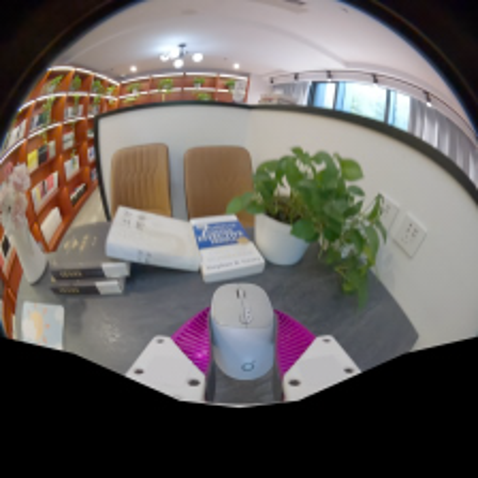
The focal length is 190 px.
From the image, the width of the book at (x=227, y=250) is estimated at 123mm.
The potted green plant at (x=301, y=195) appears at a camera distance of 290mm.
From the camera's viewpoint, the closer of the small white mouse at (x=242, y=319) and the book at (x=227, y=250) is the small white mouse.
